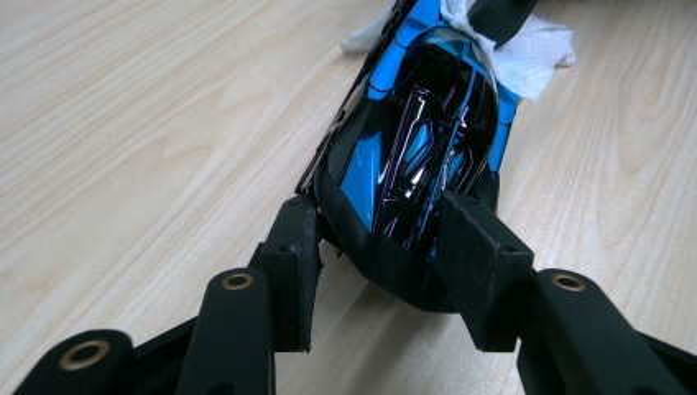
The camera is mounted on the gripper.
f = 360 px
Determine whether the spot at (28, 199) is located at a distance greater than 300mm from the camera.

No.

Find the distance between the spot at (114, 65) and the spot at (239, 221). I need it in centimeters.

Somewhere around 12.6cm.

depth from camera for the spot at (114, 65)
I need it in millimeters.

Maybe 194mm.

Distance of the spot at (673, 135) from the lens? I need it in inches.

Somewhere near 6.8in.

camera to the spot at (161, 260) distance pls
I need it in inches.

Around 5.5in.

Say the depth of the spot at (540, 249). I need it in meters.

Depth: 0.142m.

